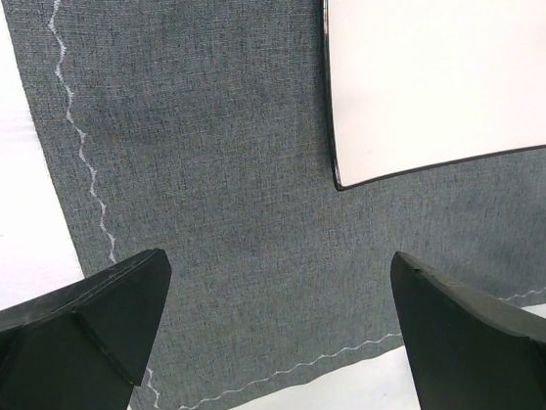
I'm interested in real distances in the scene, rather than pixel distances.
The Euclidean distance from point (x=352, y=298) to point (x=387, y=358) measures 0.10 m.
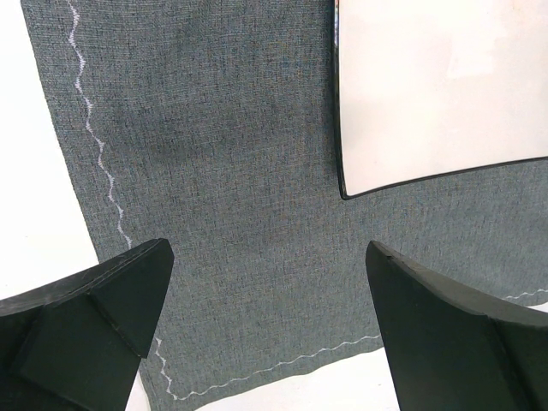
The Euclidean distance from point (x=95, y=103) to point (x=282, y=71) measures 0.11 m.
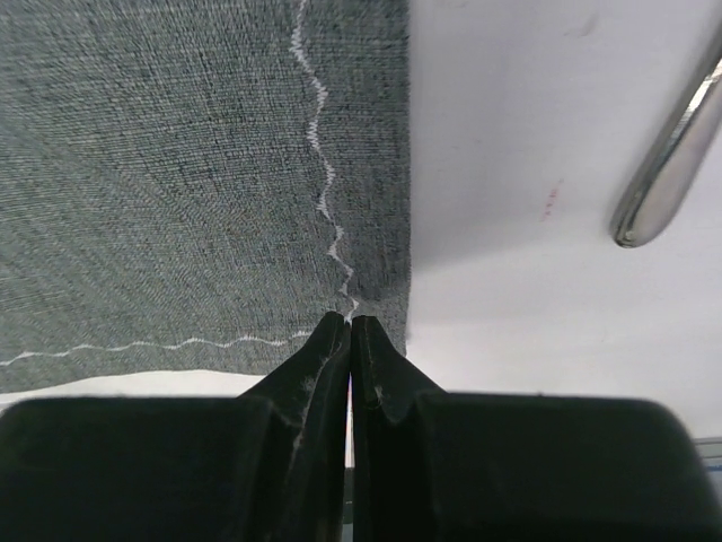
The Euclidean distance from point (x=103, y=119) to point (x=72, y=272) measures 0.06 m.
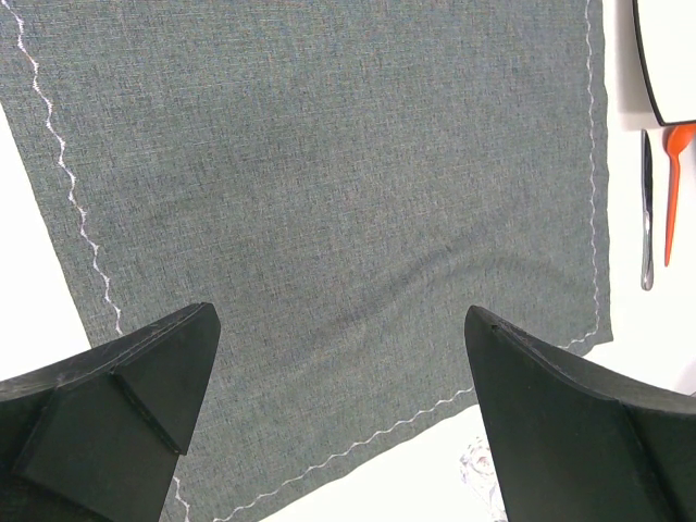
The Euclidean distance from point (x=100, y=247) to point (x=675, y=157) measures 0.59 m.
